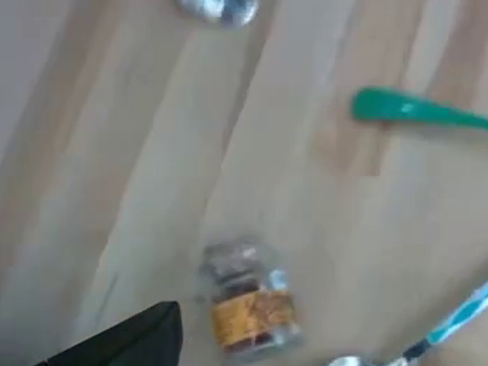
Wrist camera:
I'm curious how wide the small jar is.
Just about 3.9 cm.
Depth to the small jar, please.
Somewhere near 22.8 cm.
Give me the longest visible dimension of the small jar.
Maybe 6.2 cm.
